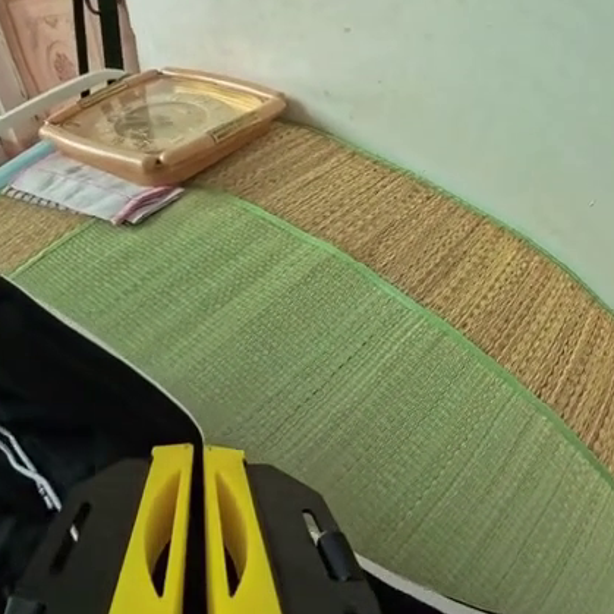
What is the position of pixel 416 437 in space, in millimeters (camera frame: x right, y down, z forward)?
(120, 128, 422)

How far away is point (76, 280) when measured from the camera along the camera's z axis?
1.701 ft

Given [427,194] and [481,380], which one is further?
[427,194]

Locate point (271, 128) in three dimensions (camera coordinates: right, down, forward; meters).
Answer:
(-0.051, -0.345, 0.794)

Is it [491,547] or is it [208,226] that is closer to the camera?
[491,547]

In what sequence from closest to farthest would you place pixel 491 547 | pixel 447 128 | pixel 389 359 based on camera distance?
pixel 491 547, pixel 389 359, pixel 447 128

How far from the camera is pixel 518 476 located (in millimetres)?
410

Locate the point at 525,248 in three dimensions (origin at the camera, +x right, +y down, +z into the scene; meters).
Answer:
(0.347, -0.113, 0.647)

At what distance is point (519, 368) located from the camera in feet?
1.649

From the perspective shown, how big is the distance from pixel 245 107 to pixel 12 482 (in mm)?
708

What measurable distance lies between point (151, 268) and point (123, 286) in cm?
4.5

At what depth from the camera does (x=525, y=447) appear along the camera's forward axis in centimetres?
43.4

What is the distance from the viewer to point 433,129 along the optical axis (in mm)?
672

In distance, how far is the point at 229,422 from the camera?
40.5 centimetres

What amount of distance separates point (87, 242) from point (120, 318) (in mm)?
172

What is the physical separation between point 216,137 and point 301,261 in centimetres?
26.0

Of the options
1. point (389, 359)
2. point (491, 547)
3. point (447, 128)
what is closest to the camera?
point (491, 547)

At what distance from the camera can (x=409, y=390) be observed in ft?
1.498

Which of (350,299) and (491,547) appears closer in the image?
(491,547)

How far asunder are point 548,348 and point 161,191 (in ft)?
1.945

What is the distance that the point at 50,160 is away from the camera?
0.701m

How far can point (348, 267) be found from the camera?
564 millimetres

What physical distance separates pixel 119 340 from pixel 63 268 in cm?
17.3
